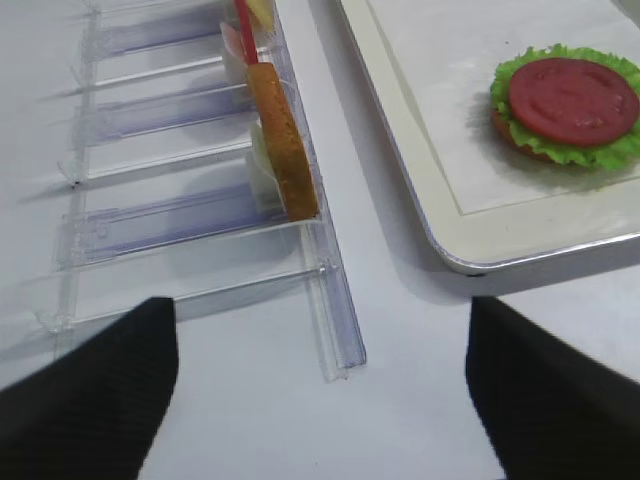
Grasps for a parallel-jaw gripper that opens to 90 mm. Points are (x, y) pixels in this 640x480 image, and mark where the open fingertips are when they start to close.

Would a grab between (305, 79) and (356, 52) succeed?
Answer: No

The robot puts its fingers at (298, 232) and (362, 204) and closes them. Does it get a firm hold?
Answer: No

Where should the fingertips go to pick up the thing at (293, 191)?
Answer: [[228, 179], [323, 98]]

